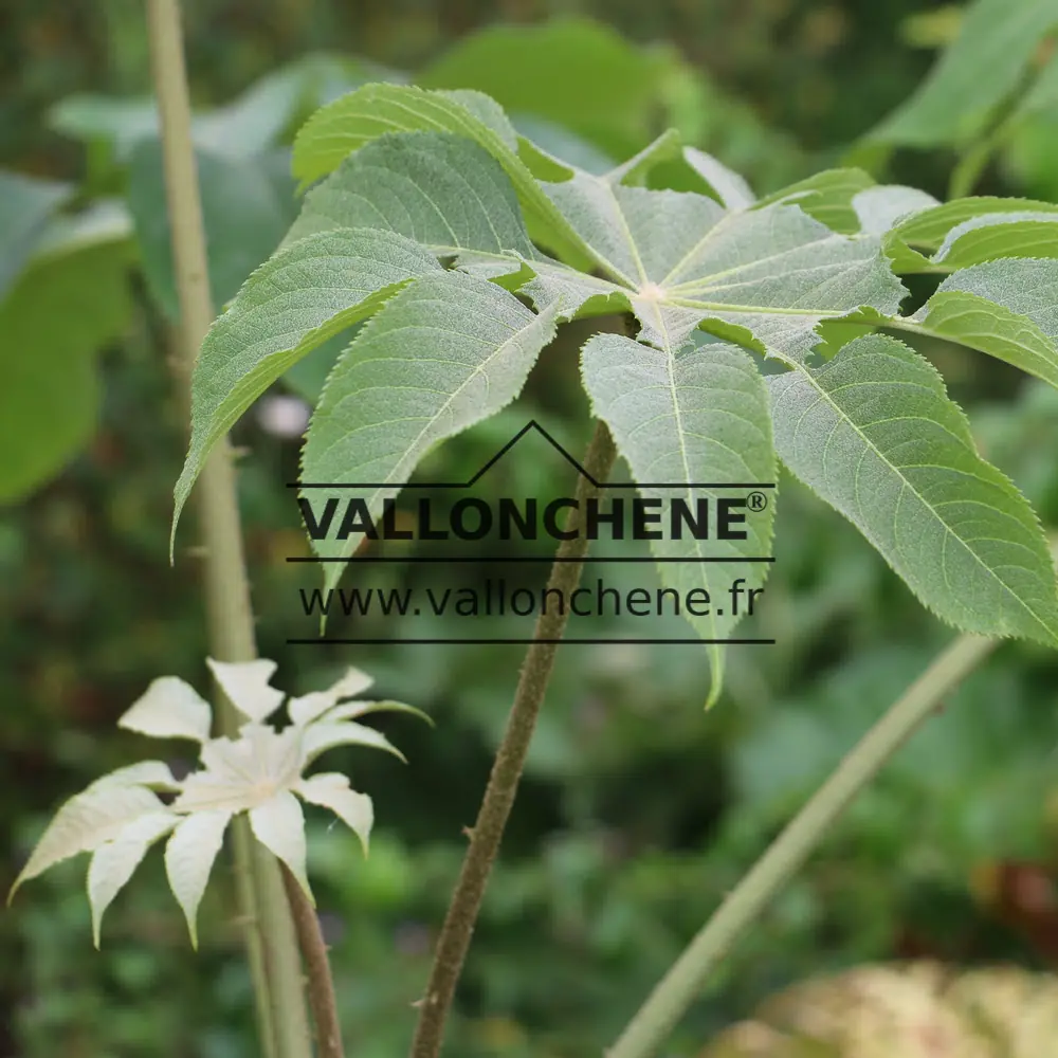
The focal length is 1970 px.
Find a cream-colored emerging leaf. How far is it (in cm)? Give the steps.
Position in the image: (215, 786)
Opposite edges: (12, 888), (408, 707)
Apparent size = √((408 − 12)² + (888 − 707)²) = 435 px
Physical size ≈ 17.0 cm
Distance from the camera = focal length × physical size ÷ apparent size = 1970 × 17.0 ÷ 435 = 77.0 cm
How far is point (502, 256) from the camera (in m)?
0.780
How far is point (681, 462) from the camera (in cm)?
66.0
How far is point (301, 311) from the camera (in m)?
0.697
